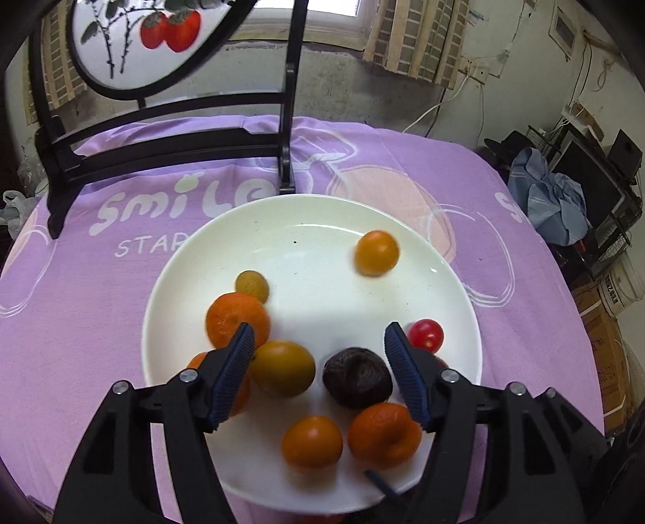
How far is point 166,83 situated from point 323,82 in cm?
73.7

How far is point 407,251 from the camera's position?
8.85 inches

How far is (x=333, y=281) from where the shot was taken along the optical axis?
0.699ft

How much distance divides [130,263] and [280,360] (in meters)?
0.177

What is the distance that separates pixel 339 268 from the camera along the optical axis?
0.725 ft

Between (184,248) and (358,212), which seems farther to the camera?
(358,212)

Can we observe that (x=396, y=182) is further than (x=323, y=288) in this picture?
Yes

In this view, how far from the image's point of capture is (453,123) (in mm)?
848

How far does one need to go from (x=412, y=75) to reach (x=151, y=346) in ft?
2.757

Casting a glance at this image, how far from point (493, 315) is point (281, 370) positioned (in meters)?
0.222

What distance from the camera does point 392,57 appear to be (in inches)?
18.90

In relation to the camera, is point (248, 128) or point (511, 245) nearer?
point (511, 245)

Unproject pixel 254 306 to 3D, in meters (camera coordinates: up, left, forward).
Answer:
(-0.026, 0.040, 0.152)

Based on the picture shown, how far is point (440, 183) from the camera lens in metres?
0.323

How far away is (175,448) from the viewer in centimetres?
4.2

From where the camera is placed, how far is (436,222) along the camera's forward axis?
266 millimetres

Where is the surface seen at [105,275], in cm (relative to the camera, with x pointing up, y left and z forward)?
(-1.0, 20.8, 17.6)
